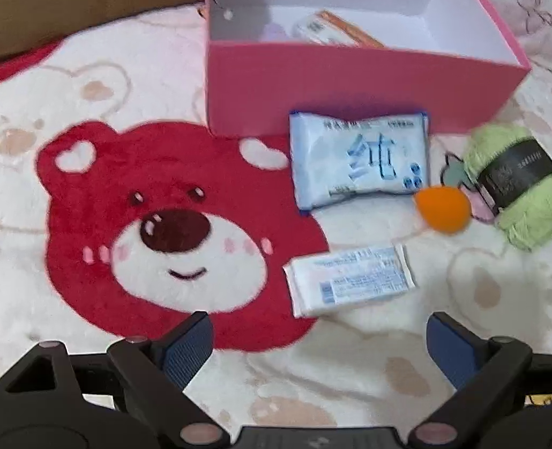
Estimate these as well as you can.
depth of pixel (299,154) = 32.0 cm
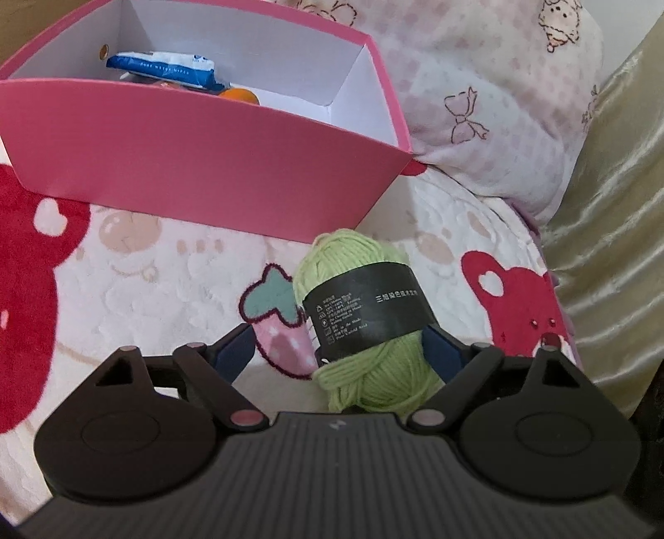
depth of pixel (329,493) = 4.0 cm
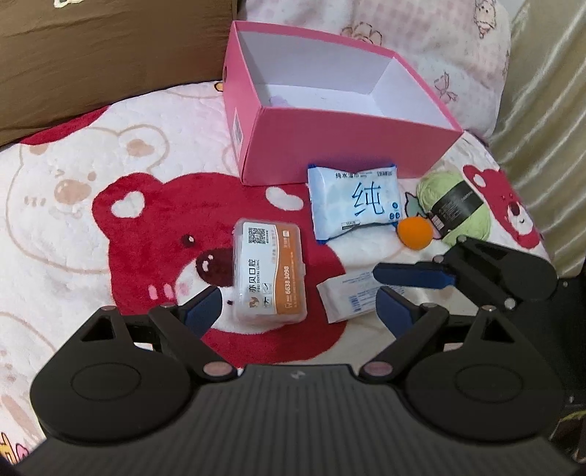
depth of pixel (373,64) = 40.3 cm
